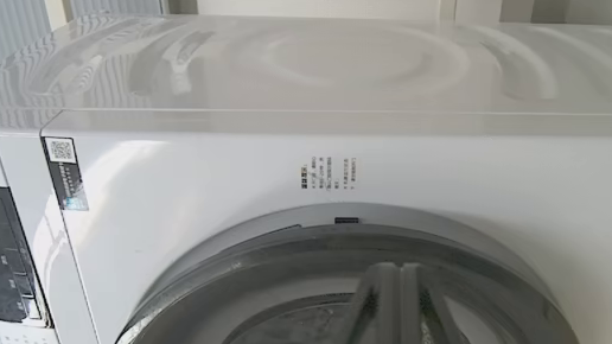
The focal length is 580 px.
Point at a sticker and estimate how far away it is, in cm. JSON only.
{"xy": [57, 144], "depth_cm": 44.5}
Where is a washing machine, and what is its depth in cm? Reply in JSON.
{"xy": [184, 165], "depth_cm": 45.6}
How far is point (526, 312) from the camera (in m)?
0.478
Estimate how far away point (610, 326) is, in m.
0.560
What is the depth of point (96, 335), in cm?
53.7
